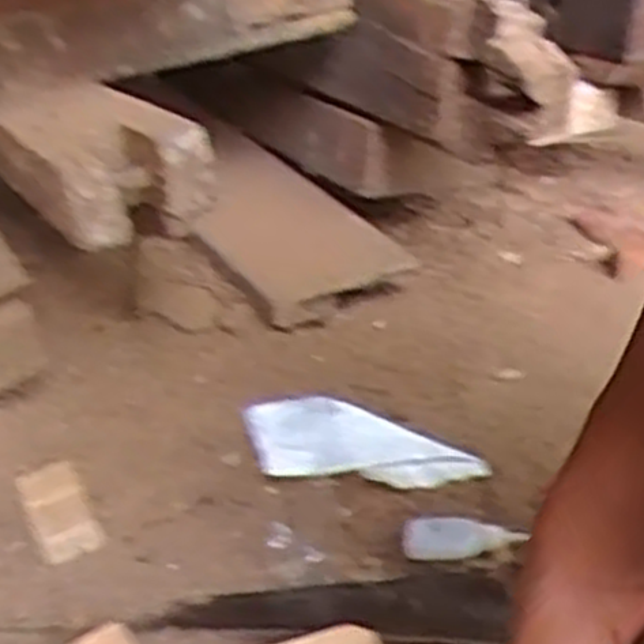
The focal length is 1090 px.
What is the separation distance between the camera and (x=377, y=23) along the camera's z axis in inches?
43.95

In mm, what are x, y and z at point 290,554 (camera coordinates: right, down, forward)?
(-21, 158, 733)

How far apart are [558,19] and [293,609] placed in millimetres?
514

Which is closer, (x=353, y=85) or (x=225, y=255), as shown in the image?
(x=225, y=255)

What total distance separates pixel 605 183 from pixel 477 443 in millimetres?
578

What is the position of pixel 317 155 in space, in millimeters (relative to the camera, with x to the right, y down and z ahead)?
(-4, -177, 1169)

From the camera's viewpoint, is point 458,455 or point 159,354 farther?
point 159,354

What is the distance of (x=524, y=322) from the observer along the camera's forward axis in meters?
1.008

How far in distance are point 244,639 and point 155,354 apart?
318 millimetres

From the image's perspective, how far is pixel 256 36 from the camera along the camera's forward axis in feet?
3.151

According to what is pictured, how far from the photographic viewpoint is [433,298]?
3.367 feet

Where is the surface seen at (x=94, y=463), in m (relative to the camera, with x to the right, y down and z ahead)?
(-0.162, 0.101, 0.778)

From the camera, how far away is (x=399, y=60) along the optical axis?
3.799ft

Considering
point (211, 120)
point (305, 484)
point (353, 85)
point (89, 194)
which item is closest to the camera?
point (89, 194)

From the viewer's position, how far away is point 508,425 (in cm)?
86.8

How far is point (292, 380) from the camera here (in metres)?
0.921

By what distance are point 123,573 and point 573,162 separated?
32.91 inches

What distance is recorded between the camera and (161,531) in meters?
0.754

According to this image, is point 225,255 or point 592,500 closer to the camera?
point 592,500

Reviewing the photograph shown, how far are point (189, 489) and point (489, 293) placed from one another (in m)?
0.401

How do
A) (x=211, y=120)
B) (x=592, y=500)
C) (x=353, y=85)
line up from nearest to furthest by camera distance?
(x=592, y=500), (x=211, y=120), (x=353, y=85)

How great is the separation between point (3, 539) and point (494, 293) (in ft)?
1.724

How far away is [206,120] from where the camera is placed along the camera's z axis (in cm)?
102.4
